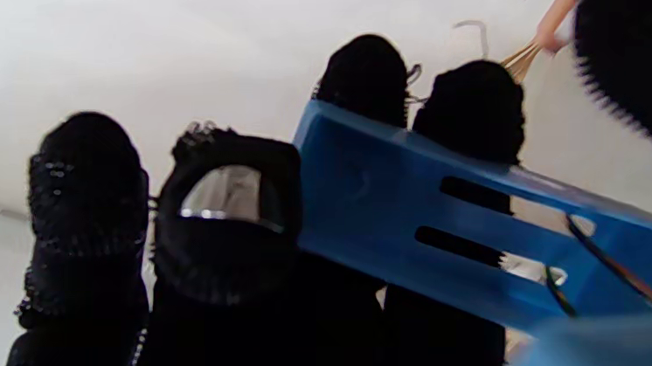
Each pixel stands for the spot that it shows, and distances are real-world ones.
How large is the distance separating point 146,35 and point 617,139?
0.82 meters

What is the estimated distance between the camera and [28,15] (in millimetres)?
520

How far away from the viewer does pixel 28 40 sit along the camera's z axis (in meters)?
0.53

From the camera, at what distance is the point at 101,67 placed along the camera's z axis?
22.63 inches

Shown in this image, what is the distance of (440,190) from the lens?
9.9 centimetres

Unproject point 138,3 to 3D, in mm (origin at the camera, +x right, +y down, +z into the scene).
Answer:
(-225, -215, 550)

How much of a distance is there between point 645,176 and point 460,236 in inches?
41.13

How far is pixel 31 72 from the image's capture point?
55.3 centimetres

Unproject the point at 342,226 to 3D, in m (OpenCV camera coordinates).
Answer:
(0.003, 0.009, 0.099)

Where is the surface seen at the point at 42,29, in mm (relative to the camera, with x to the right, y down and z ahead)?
(-333, -181, 532)

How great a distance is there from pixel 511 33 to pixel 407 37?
0.17m

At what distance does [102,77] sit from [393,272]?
0.58 metres

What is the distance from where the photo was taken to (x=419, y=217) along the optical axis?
3.93 inches

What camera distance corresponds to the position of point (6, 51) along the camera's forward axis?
20.99 inches

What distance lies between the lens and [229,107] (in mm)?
650

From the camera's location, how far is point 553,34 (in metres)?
0.73

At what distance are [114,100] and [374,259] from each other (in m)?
0.59
